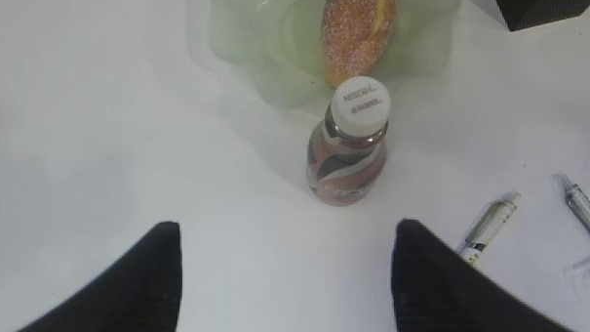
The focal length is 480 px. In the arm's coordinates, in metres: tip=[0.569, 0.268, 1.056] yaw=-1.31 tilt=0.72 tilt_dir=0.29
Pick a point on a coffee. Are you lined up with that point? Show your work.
Coffee: at (349, 150)
Where the gripper would land, going straight down: (289, 290)
Offset right in the image ≈ 0.037 m
Offset up in the image ≈ 0.076 m
Image right, in the arm's axes = (cos(yaw), sin(yaw)) = (cos(-1.31), sin(-1.31)) = (0.258, -0.966)
Image up, in the arm's axes = (-sin(yaw), cos(yaw)) = (0.966, 0.258)
Move = offset right × image right + offset up × image up = 0.037 × (0.258, -0.966) + 0.076 × (0.966, 0.258) = (0.083, -0.016) m
Goal = tip + move = (0.569, 0.268) + (0.083, -0.016) = (0.652, 0.252) m
Distance to move = √(0.083² + (-0.016)²) = 0.085 m
Lined up (within 0.02 m)? 0.085 ≥ 0.02, so no
